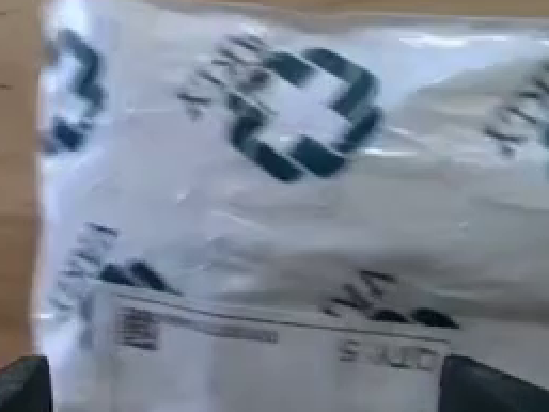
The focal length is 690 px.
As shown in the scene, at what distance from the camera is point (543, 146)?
11.0 cm

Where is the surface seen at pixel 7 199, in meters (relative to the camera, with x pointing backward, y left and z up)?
(-0.171, 0.068, 0.002)

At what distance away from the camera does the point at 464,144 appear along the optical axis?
11.1cm

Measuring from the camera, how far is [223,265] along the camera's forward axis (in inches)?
4.61

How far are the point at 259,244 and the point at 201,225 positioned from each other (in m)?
0.011

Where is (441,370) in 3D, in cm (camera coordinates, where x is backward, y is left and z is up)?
(-11.6, -2.7, -2.7)

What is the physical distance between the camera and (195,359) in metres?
0.119

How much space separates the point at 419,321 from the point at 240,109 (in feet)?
0.148

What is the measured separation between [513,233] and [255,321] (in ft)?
0.140

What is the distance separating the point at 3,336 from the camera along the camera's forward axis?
17.5 centimetres

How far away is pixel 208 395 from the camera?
0.119m

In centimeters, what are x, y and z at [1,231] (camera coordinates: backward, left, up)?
(-17.2, 7.1, -0.7)

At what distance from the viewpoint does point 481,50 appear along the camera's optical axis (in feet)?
0.369

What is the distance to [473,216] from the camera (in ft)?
0.364

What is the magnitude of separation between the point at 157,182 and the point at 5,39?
0.248ft

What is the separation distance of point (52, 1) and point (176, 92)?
0.212ft

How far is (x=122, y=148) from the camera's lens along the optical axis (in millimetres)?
120

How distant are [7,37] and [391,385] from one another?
0.399 ft
